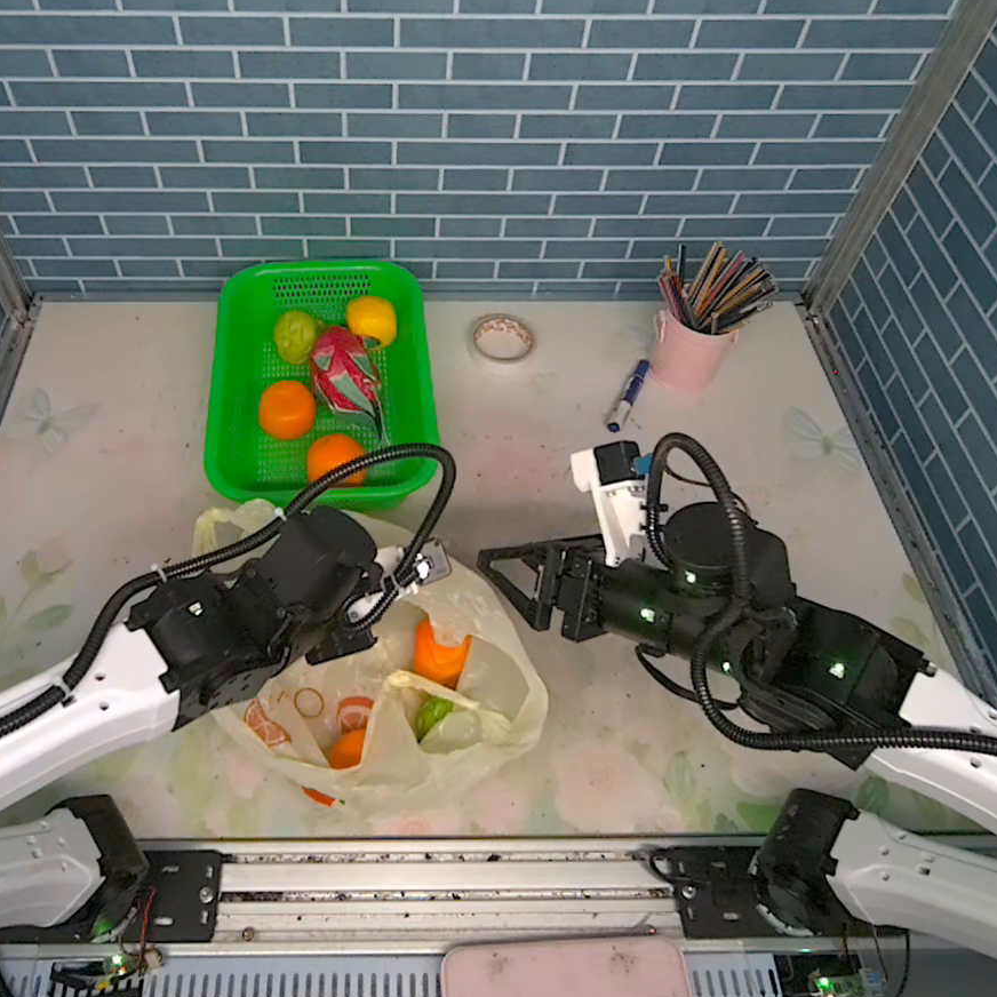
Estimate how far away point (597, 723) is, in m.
0.857
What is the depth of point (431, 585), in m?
0.667
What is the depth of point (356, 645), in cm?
69.1
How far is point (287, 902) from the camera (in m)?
0.762
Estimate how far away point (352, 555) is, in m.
0.576
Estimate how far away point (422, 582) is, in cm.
66.3
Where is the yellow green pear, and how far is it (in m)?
(296, 334), 1.109 m
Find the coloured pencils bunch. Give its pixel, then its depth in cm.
(717, 296), 107.6 cm
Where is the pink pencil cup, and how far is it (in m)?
(684, 360), 1.106 m
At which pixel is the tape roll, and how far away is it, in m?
(501, 339), 1.188 m
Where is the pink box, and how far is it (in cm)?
(571, 991), 68.8 cm
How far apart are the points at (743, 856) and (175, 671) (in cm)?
58.3
